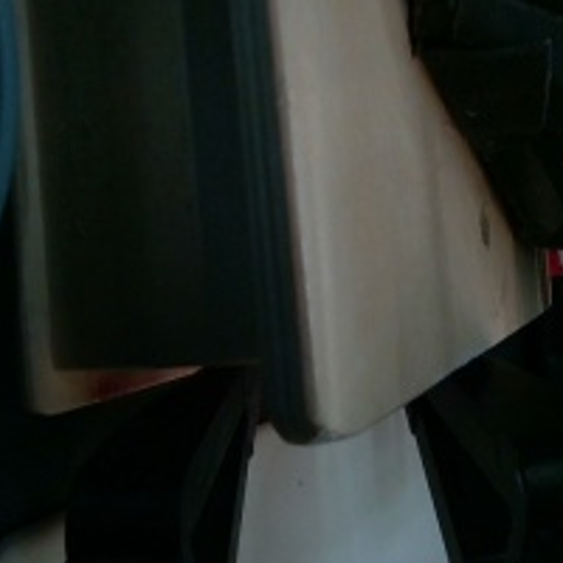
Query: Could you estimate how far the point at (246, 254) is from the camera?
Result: 6.6 cm
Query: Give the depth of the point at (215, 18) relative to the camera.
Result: 6.6 cm
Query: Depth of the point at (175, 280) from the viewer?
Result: 7.4 cm
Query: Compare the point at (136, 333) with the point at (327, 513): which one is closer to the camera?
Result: the point at (136, 333)
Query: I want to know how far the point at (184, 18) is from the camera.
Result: 7.0 cm
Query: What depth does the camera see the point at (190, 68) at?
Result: 7.0 cm
